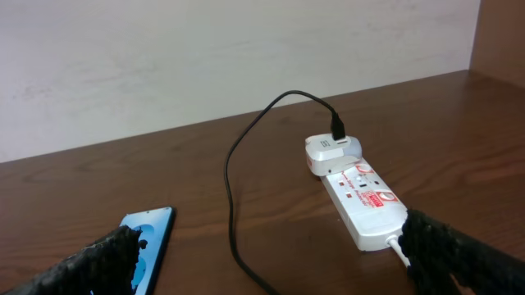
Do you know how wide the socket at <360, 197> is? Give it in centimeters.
6.8 centimeters
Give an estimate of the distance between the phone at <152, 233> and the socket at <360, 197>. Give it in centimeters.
25.7 centimeters
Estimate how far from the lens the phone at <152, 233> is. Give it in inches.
13.0 inches
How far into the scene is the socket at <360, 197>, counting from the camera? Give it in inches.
12.1 inches
